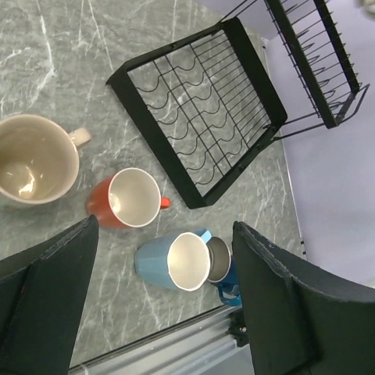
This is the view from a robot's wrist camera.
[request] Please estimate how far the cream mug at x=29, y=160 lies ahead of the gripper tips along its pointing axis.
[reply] Close to 20.8 centimeters.
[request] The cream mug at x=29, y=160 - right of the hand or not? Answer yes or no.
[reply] No
